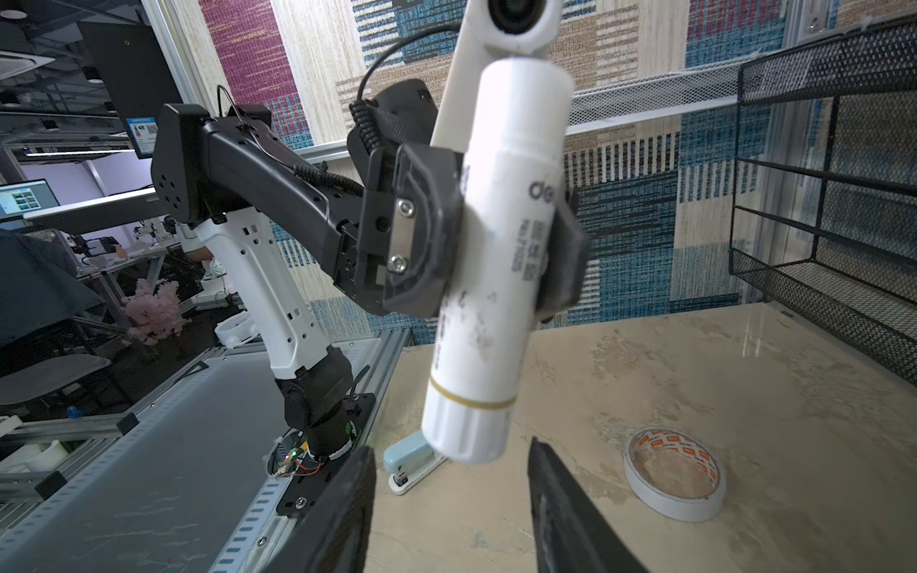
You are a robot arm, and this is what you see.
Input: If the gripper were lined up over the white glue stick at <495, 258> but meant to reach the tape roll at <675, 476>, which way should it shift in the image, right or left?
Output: right
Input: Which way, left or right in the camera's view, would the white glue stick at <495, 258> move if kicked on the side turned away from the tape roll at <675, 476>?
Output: right
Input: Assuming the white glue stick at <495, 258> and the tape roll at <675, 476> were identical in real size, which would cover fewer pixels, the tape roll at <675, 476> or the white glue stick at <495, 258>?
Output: the tape roll
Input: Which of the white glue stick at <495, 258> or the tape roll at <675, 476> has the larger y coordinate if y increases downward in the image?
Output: the tape roll
